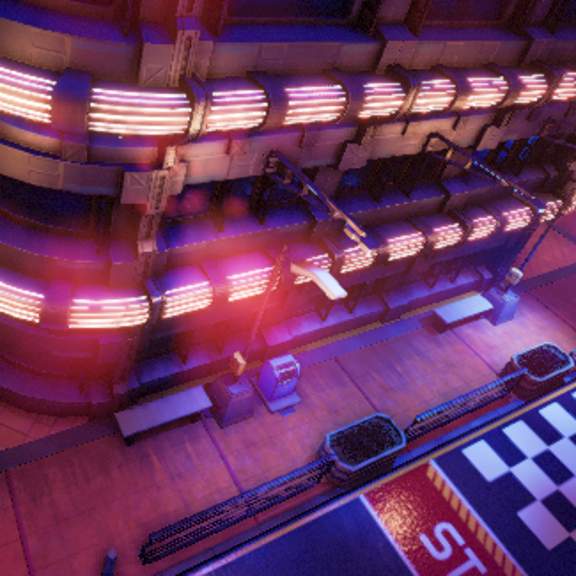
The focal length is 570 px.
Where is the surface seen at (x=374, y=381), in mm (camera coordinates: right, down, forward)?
(2439, 2647, 18788)

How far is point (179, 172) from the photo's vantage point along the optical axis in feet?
34.6

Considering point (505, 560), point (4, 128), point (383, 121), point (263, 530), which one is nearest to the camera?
point (4, 128)

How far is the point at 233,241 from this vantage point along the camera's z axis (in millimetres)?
13212

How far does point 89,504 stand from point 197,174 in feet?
26.1

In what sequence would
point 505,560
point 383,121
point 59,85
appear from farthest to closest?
1. point 505,560
2. point 383,121
3. point 59,85

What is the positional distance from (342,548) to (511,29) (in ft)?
42.9

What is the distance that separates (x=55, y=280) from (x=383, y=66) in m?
8.15

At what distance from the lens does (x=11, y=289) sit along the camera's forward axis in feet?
35.5

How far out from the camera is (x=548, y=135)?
775 inches

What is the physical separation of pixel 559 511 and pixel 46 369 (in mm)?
13952

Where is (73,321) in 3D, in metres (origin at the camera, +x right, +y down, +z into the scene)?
(-4.36, 0.68, 11.23)

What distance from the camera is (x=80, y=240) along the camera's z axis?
11256mm

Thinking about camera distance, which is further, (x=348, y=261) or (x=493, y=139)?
(x=493, y=139)

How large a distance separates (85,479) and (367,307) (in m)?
10.4

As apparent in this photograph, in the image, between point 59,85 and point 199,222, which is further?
point 199,222

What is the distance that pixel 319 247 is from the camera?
586 inches

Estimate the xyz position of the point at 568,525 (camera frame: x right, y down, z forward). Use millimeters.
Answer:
(6933, 5823, 17634)

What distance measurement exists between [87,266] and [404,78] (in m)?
7.52

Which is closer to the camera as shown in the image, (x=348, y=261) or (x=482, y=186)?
(x=348, y=261)

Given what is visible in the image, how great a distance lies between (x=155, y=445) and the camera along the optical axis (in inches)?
585

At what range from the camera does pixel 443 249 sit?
19.8 m

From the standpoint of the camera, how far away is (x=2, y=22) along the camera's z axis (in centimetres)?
771
